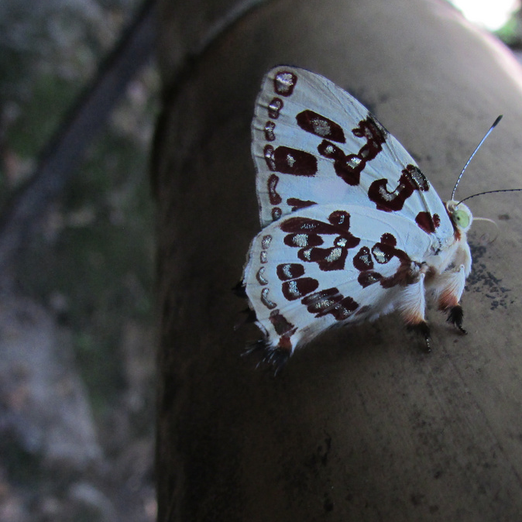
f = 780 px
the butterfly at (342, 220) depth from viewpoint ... 6.2 centimetres.
